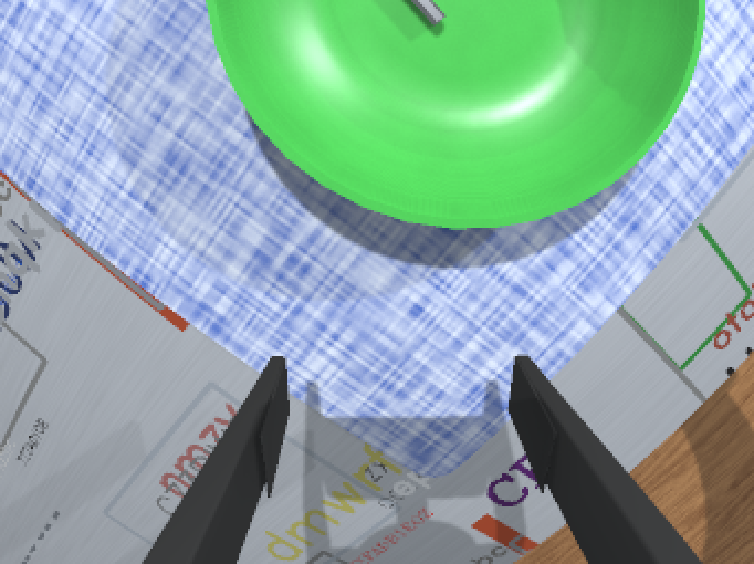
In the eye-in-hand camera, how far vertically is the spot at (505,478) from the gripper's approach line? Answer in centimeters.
That's 8.7 centimeters down, gripper frame.

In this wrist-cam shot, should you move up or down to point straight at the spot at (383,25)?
Move up in the image.

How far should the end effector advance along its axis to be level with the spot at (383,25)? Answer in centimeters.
The spot at (383,25): 4.7 centimeters.

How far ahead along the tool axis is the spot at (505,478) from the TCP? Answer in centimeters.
About 5.5 centimeters.

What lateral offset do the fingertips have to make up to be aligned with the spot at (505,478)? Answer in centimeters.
5.5 centimeters to the right to line up with the spot at (505,478).

